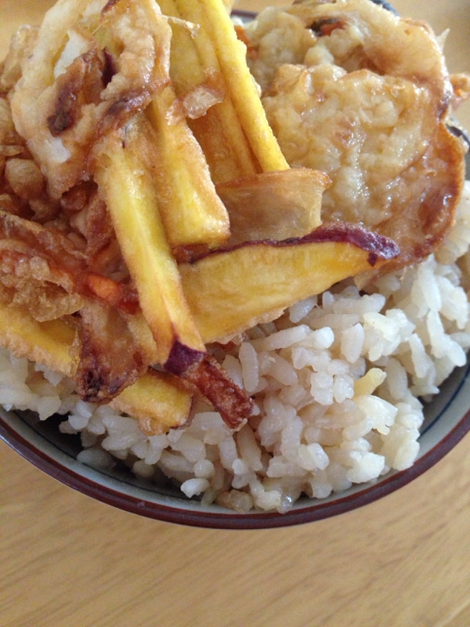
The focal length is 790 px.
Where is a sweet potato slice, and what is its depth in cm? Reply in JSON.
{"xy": [148, 252], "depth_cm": 18.0}
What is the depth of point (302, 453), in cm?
23.3
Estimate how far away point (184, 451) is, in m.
0.238
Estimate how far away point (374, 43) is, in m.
0.251
